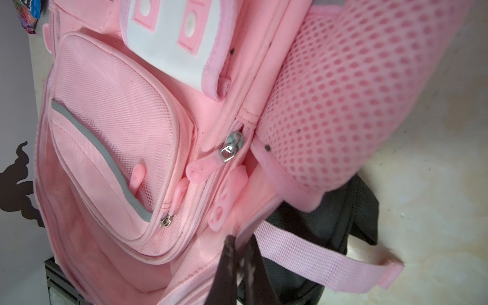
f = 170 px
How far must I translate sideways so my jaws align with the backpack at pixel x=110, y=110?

Left 0.122 metres

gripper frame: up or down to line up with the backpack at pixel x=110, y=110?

Up

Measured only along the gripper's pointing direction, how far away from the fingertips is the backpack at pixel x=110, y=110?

0.095 metres

